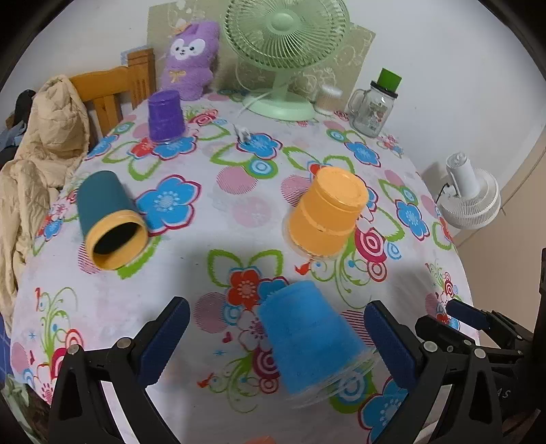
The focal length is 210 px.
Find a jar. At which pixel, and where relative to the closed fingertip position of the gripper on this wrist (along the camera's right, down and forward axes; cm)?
(374, 106), offset (23.3, -34.5, 25.2)

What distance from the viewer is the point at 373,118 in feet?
1.324

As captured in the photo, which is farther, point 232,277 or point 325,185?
point 232,277

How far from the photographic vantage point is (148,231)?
0.659 feet

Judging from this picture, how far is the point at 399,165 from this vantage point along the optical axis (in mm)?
403

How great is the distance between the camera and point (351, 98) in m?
0.464

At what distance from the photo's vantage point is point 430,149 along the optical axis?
589 millimetres

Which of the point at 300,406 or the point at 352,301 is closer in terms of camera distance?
the point at 300,406

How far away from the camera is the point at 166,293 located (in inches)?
6.75

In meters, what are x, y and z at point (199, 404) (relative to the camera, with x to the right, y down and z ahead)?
(-0.063, 0.137, 0.125)

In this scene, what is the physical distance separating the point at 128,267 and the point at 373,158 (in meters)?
0.455

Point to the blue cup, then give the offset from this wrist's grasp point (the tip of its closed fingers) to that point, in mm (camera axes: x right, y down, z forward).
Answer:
[307,338], offset (20, 27, -12)

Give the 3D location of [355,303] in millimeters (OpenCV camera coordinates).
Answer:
(85, 69, 203)

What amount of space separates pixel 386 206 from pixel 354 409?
0.945ft

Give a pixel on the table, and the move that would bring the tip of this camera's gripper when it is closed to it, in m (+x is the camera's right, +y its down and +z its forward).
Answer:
[218,212], offset (-0.064, -0.064, 0.102)

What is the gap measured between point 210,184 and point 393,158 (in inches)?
16.42

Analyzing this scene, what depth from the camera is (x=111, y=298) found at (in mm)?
153

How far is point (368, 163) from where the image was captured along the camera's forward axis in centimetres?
36.4

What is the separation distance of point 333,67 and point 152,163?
50.5 cm

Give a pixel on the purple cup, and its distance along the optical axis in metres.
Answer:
(166,116), 0.251 metres

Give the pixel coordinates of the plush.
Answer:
[189, 58]

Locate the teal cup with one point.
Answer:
(108, 219)

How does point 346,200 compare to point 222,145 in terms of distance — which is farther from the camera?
point 222,145
